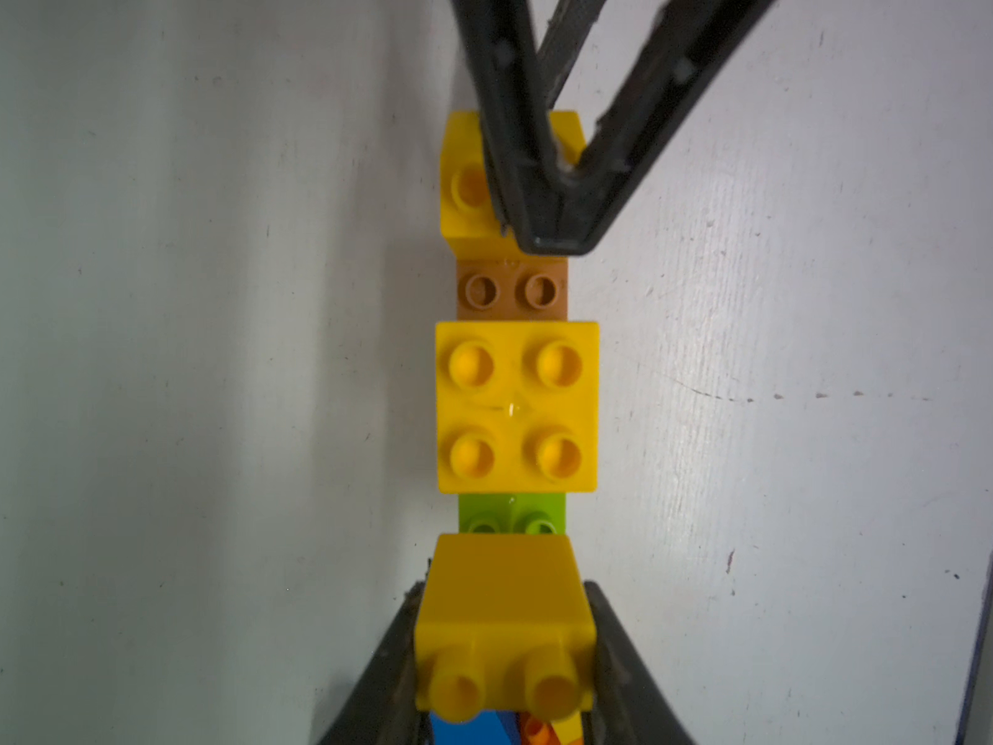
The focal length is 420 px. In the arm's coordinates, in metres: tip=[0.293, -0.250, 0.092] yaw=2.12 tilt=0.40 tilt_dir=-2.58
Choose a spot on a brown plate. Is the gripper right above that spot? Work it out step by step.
Brown plate: at (511, 289)
Going straight down, the gripper lands at: (507, 604)
Offset right in the picture ≈ 0.001 m
Offset up in the picture ≈ 0.067 m
Picture right, in the arm's axes = (cos(yaw), sin(yaw)) = (cos(2.12), sin(2.12)) = (-0.522, 0.853)
Picture up, in the arm's axes = (-sin(yaw), cos(yaw)) = (-0.853, -0.522)
Move = offset right * picture right + offset up * picture up = 0.001 * (-0.522, 0.853) + 0.067 * (-0.853, -0.522) = (-0.058, -0.034) m
Target = tip + move = (0.293, -0.250) + (-0.058, -0.034) = (0.235, -0.284) m
Distance to move = sqrt((-0.058)^2 + (-0.034)^2) = 0.067 m
Lined up (within 0.02 m)? 0.067 >= 0.02, so no
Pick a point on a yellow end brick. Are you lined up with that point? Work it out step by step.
Yellow end brick: at (502, 619)
Going straight down, the gripper lands at: (507, 604)
Offset right in the picture ≈ -0.001 m
Offset up in the picture ≈ 0.012 m (measured parallel to the ground, though from here the point appears below the landing spot)
Picture right, in the arm's axes = (cos(yaw), sin(yaw)) = (cos(2.12), sin(2.12)) = (-0.522, 0.853)
Picture up, in the arm's axes = (-sin(yaw), cos(yaw)) = (-0.853, -0.522)
Move = offset right * picture right + offset up * picture up = -0.001 * (-0.522, 0.853) + 0.012 * (-0.853, -0.522) = (-0.010, -0.007) m
Target = tip + move = (0.293, -0.250) + (-0.010, -0.007) = (0.283, -0.257) m
Distance to move = sqrt((-0.010)^2 + (-0.007)^2) = 0.012 m
Lined up (within 0.02 m)? 0.012 < 0.02, so yes
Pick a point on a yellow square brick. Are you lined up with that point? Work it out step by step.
Yellow square brick: at (517, 407)
Going straight down, the gripper lands at: (507, 604)
Offset right in the picture ≈ 0.003 m
Offset up in the picture ≈ 0.043 m
Picture right, in the arm's axes = (cos(yaw), sin(yaw)) = (cos(2.12), sin(2.12)) = (-0.522, 0.853)
Picture up, in the arm's axes = (-sin(yaw), cos(yaw)) = (-0.853, -0.522)
Move = offset right * picture right + offset up * picture up = 0.003 * (-0.522, 0.853) + 0.043 * (-0.853, -0.522) = (-0.038, -0.020) m
Target = tip + move = (0.293, -0.250) + (-0.038, -0.020) = (0.255, -0.270) m
Distance to move = sqrt((-0.038)^2 + (-0.020)^2) = 0.043 m
Lined up (within 0.02 m)? 0.043 >= 0.02, so no
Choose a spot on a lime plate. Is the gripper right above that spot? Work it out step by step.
Lime plate: at (511, 512)
Going straight down, the gripper lands at: (507, 604)
Offset right in the picture ≈ 0.001 m
Offset up in the picture ≈ 0.015 m
Picture right, in the arm's axes = (cos(yaw), sin(yaw)) = (cos(2.12), sin(2.12)) = (-0.522, 0.853)
Picture up, in the arm's axes = (-sin(yaw), cos(yaw)) = (-0.853, -0.522)
Move = offset right * picture right + offset up * picture up = 0.001 * (-0.522, 0.853) + 0.015 * (-0.853, -0.522) = (-0.013, -0.007) m
Target = tip + move = (0.293, -0.250) + (-0.013, -0.007) = (0.280, -0.257) m
Distance to move = sqrt((-0.013)^2 + (-0.007)^2) = 0.015 m
Lined up (within 0.02 m)? 0.015 < 0.02, so yes
